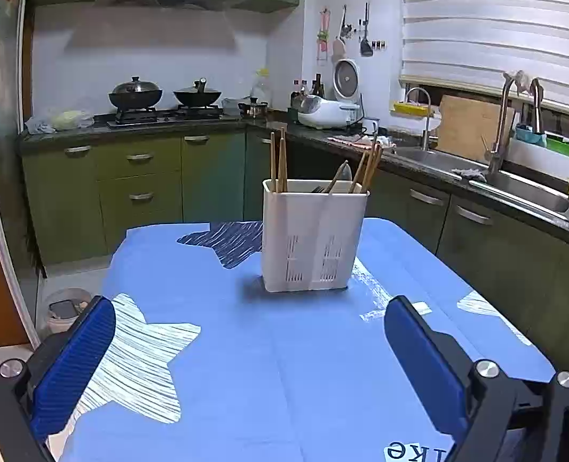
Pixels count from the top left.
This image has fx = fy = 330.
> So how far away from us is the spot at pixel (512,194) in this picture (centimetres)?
85.3 cm.
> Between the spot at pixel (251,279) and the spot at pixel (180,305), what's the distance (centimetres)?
The distance is about 12.5 cm.
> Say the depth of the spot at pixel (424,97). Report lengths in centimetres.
Looks like 157.7 cm.
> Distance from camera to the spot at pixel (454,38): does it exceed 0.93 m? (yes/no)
yes
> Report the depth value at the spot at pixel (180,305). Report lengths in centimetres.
About 43.7 cm.
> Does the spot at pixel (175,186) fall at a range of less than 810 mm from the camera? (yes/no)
no
